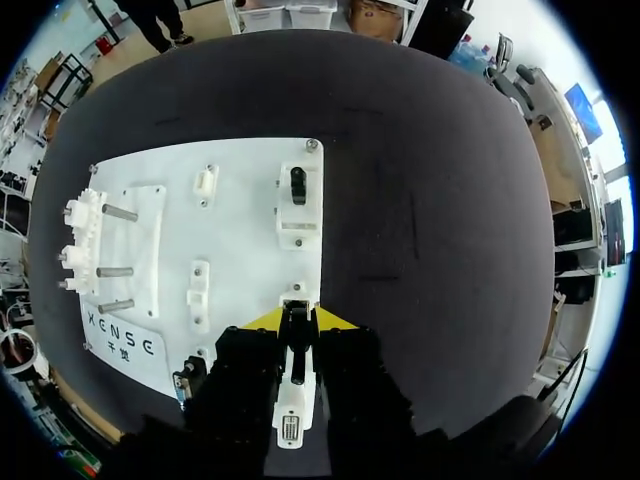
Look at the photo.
How far does the camera sit from the flat white plastic board located at (250, 240)? -> 6.1 inches
In this picture, how far from the camera is the surface at (251, 249)? -> 6.0 inches
camera to the surface at (204, 252) distance pls -> 6.0 inches
From the surface at (178, 252), how far is the surface at (199, 240)? -> 0.9 inches
What's the camera depth reading for the surface at (199, 240)? -> 6.0 inches
What distance separates the surface at (143, 120) from the camera? -> 6.9 inches
Estimate how far from the lens the surface at (178, 252) is. -> 5.9 inches
